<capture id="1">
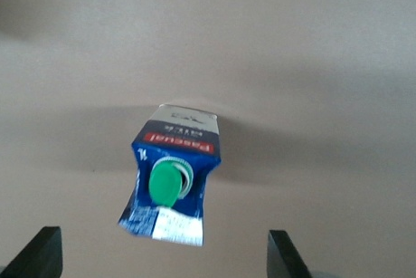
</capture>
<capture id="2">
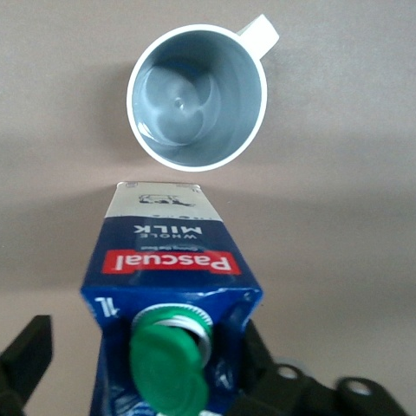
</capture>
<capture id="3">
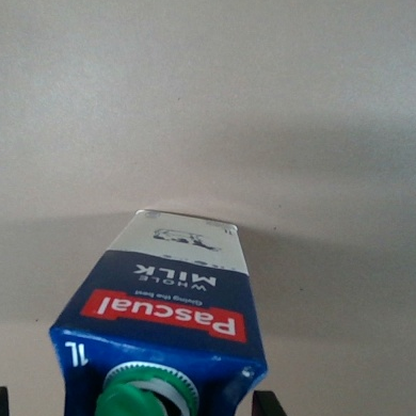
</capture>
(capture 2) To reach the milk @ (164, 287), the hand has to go right.
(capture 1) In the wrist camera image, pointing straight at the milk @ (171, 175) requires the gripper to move up.
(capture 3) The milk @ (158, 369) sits 12.9 cm from the camera.
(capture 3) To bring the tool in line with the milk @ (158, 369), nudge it right.
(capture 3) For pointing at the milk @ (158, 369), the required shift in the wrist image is up.
